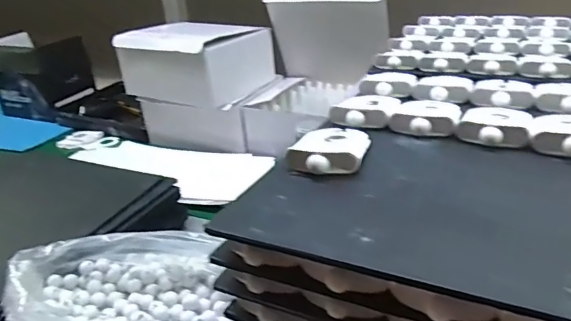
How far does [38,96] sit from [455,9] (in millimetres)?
1305

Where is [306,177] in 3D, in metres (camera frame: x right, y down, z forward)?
(0.016, 0.012, 0.358)

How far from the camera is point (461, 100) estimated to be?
1.547ft

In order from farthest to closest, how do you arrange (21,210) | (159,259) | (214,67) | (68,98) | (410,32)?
(68,98), (21,210), (214,67), (410,32), (159,259)

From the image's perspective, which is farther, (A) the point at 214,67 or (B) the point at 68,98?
(B) the point at 68,98

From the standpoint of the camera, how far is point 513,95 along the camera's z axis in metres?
0.445

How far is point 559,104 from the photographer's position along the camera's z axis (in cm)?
42.7

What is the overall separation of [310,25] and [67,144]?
0.581 m

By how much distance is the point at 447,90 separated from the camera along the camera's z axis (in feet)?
1.546

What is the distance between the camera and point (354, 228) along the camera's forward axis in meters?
0.300

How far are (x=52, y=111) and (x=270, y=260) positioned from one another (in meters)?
1.030

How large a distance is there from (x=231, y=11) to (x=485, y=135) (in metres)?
1.018

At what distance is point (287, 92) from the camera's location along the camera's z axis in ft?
3.109

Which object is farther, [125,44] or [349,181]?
[125,44]

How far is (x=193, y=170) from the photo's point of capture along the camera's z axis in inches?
50.00

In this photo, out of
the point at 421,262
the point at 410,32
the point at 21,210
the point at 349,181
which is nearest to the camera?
the point at 421,262

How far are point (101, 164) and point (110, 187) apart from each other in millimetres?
80

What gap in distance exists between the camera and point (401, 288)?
27.1 centimetres

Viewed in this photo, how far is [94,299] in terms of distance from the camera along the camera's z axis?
531mm

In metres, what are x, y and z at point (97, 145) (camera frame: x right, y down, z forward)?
(-0.402, -0.033, 1.041)

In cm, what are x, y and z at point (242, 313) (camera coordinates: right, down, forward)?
(-3.1, 11.2, 35.4)

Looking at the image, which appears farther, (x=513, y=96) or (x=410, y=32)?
(x=410, y=32)

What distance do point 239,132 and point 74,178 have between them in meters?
0.385
